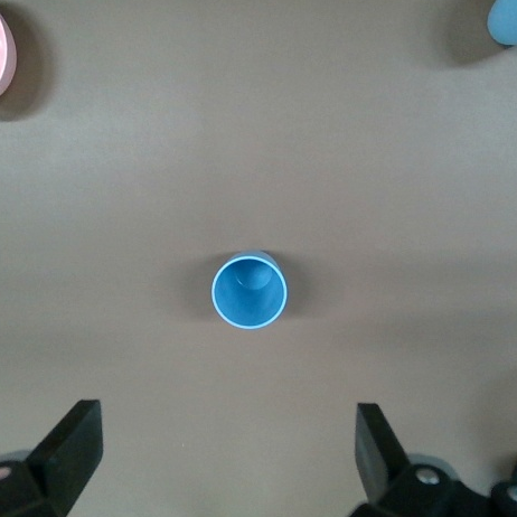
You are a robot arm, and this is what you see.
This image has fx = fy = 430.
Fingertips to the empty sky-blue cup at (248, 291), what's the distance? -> Approx. 38.8 centimetres.
